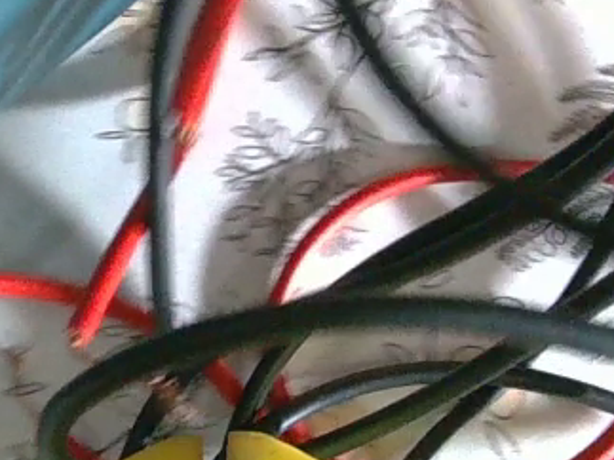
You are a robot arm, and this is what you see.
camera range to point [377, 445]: 11.2 centimeters
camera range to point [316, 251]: 11.5 centimeters
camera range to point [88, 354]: 10.4 centimeters
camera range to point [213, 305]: 11.0 centimeters
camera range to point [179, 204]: 11.1 centimeters
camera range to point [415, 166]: 12.1 centimeters
